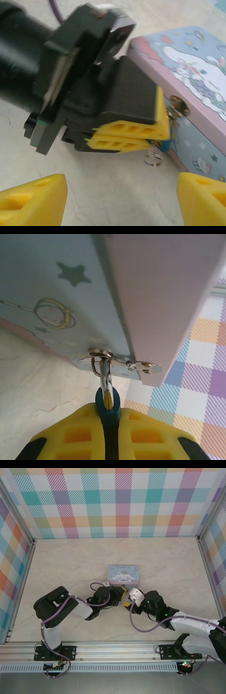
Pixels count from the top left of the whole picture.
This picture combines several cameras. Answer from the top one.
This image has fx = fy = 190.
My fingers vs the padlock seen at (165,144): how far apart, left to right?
36 mm right
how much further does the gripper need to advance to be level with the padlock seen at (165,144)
54 mm
